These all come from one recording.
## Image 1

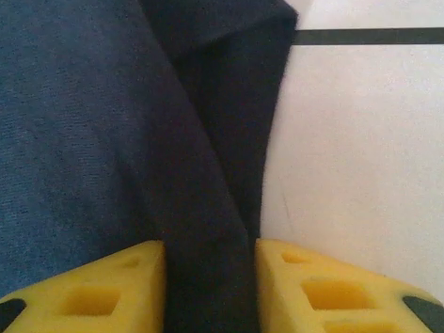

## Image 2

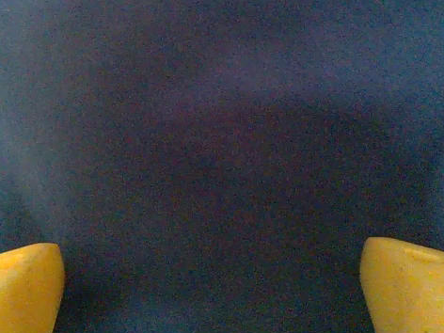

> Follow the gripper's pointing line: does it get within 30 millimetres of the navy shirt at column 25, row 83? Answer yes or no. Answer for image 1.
no
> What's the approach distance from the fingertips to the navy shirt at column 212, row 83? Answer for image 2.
~33 millimetres
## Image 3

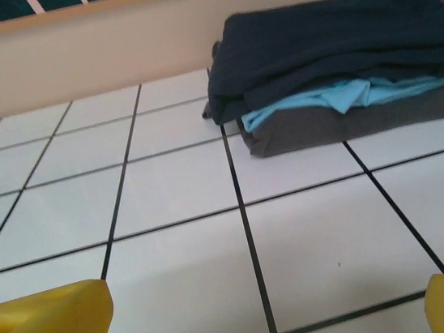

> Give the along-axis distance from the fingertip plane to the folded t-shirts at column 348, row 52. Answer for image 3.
~200 millimetres
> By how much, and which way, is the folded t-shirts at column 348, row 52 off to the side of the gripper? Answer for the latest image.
right: 68 millimetres
